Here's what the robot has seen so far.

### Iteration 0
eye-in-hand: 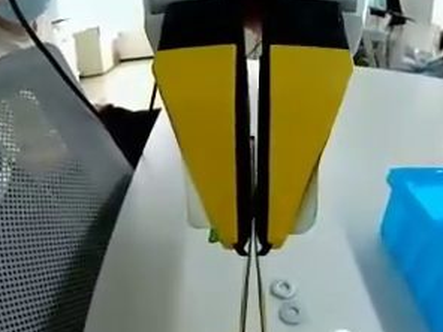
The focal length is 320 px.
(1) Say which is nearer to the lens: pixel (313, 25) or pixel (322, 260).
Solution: pixel (313, 25)
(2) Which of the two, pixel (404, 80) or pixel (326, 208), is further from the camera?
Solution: pixel (404, 80)
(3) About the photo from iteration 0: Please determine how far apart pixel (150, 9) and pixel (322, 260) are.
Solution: about 18.3 centimetres

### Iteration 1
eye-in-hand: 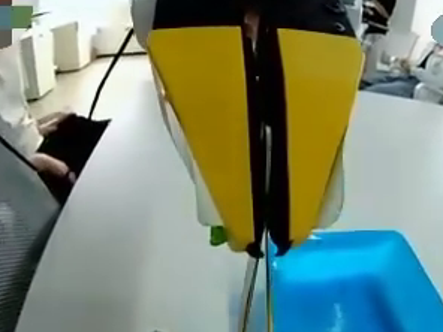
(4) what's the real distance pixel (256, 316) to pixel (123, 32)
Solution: about 447.1 centimetres
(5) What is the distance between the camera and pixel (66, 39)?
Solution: about 335.5 centimetres
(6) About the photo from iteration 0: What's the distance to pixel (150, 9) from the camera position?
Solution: about 8.8 centimetres

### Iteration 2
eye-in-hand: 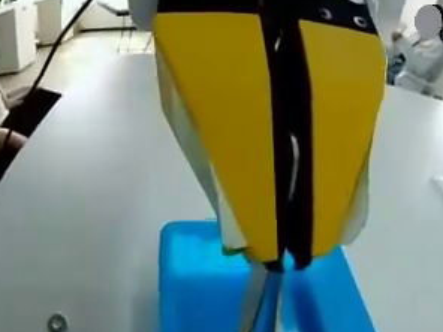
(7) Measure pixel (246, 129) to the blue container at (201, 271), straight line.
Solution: about 18.9 centimetres
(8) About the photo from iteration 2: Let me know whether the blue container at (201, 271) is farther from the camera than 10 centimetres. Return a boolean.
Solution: true

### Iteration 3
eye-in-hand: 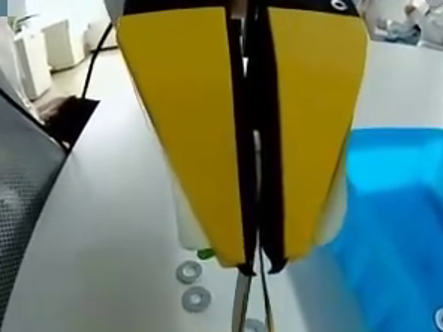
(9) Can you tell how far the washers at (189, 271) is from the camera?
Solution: about 17.3 centimetres
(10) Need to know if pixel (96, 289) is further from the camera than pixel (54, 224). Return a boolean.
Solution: false
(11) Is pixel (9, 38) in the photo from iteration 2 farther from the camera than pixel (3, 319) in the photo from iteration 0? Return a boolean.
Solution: true
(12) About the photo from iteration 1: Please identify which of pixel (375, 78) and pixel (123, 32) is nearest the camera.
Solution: pixel (375, 78)
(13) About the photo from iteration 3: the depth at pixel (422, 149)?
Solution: about 19.6 centimetres
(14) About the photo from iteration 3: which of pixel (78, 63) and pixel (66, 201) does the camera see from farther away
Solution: pixel (78, 63)
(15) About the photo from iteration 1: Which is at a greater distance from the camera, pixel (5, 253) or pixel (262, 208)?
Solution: pixel (5, 253)
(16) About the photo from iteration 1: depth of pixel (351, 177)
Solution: about 39.8 centimetres
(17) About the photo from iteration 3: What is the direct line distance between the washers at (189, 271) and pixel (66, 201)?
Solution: about 13.1 centimetres
